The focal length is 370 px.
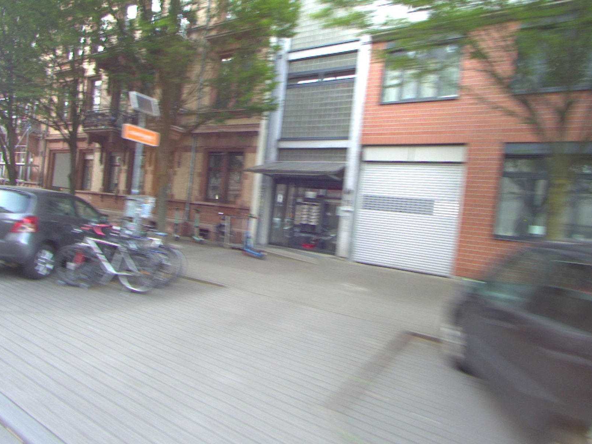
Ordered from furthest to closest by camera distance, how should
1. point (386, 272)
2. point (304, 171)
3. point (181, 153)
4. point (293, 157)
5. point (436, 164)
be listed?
point (181, 153) > point (293, 157) > point (304, 171) > point (436, 164) > point (386, 272)

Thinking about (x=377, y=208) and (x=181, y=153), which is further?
(x=181, y=153)

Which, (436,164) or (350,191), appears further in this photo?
(350,191)

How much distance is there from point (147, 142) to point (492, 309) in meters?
7.40

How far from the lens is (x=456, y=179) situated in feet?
35.5

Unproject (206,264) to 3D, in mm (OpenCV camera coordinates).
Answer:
(-2255, 1044, 9140)

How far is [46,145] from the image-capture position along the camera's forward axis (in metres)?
22.4

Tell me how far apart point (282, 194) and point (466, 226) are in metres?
7.07

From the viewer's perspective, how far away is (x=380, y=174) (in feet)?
39.2

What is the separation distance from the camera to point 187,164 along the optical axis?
15931 millimetres

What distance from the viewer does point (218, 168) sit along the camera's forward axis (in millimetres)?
18309

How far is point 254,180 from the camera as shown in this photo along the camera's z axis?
46.6 feet

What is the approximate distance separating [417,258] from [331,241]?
427cm

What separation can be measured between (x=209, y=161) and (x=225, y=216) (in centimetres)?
265

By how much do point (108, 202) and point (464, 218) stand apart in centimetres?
1661

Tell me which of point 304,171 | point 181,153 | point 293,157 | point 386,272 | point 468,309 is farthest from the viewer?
point 181,153

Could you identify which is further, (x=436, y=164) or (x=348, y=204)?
(x=348, y=204)

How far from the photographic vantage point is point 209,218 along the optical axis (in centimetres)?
1528

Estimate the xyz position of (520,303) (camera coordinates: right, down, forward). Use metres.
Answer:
(1.80, 0.63, 2.97)

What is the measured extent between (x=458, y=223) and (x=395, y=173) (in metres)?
2.40

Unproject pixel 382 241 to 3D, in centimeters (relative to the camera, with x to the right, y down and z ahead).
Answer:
(276, 60, 1178)

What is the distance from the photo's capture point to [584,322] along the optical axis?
2.12 m

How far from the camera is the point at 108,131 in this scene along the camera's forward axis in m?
17.3
